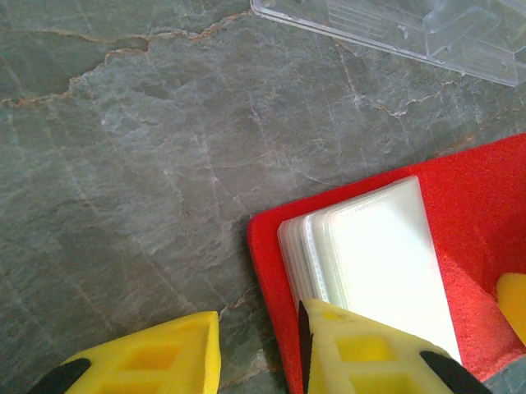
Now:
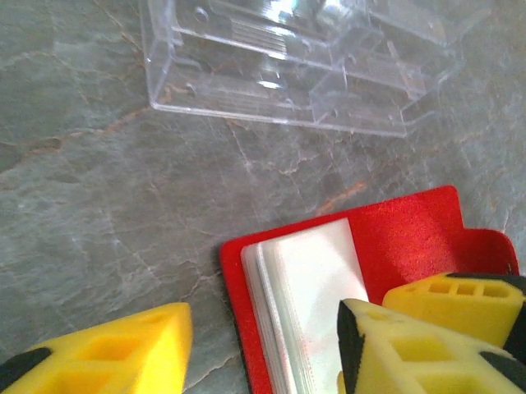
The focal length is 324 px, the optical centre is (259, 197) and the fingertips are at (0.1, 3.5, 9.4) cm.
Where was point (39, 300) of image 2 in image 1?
[128, 245]
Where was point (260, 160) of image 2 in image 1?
[369, 96]
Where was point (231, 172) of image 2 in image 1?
[339, 107]
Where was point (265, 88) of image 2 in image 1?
[376, 5]
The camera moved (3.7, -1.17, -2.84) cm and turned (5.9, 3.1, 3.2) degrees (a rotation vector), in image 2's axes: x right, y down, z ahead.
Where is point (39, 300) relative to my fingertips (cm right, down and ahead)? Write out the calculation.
In image 1: (128, 245)
Lens distortion: small
With the camera's turn undone = (128, 245) rotated by (-5.9, -3.1, -3.2) degrees = (108, 289)
Shift in x = 108 - 39 = 69 px
Pixels from centre = 108 - 259 = -151 px
Depth = (focal length * move right - pixels from centre * move ahead) / shift = (324 * 3.7 - (-151) * (-2.84)) / 69 = (1198.8 - 428.84) / 69 = 769.96 / 69 = 11.2 cm
Right of the camera = (x - centre x) * depth / focal length = (39 - 259) * 11.2 / 324 = -7.6 cm
Down from the camera = (y - centre y) * depth / focal length = (300 - 197) * 11.2 / 324 = 3.6 cm
Offset = (right, down, depth) - fingertips = (-7.6, 3.6, 11.2) - (0.1, 3.5, 9.4) = (-7.7, 0.1, 1.8) cm
Between the fingers? no
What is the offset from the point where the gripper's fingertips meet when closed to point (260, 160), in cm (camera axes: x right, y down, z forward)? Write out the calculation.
In image 1: (369, 96)
Lens distortion: small
With the camera's turn undone = (369, 96) rotated by (-5.9, -3.1, -3.2) degrees = (343, 128)
Shift in x = 343 - 260 = 83 px
Pixels from centre = 343 - 259 = 84 px
Depth = (focal length * move right - pixels from centre * move ahead) / shift = (324 * 3.7 - 84 * (-2.84)) / 83 = (1198.8 - (-238.56)) / 83 = 1437.36 / 83 = 17.3 cm
Right of the camera = (x - centre x) * depth / focal length = (260 - 259) * 17.3 / 324 = 0.1 cm
Down from the camera = (y - centre y) * depth / focal length = (160 - 197) * 17.3 / 324 = -2.0 cm
Offset = (right, down, depth) - fingertips = (0.1, -2.0, 17.3) - (0.1, 3.5, 9.4) = (0.0, -5.5, 7.9) cm
Between the fingers? no
